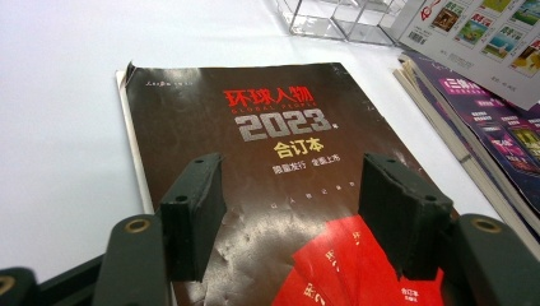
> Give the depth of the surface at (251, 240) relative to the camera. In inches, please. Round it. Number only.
6
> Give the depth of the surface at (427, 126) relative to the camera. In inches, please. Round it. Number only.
11
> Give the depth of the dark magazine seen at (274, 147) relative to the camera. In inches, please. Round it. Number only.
8
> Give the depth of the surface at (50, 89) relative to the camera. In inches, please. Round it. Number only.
7
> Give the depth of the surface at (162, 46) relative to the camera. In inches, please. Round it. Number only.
9
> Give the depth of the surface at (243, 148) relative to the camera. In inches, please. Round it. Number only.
7
